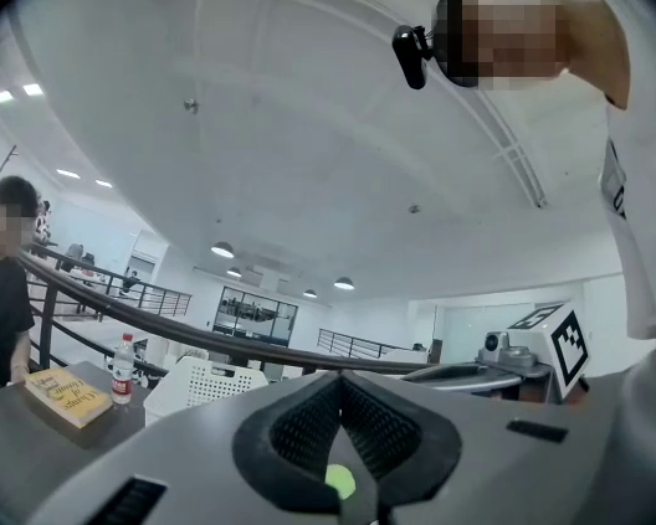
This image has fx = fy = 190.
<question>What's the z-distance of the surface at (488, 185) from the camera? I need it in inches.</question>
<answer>85.7 inches</answer>
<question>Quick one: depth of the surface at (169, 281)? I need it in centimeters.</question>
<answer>435.3 centimeters</answer>
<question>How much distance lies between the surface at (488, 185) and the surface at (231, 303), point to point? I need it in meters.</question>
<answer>7.751 meters</answer>
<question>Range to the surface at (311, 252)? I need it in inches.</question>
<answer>205.9 inches</answer>
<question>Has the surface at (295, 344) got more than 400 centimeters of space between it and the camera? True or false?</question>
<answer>True</answer>
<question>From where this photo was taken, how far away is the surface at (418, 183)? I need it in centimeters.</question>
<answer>260.5 centimeters</answer>
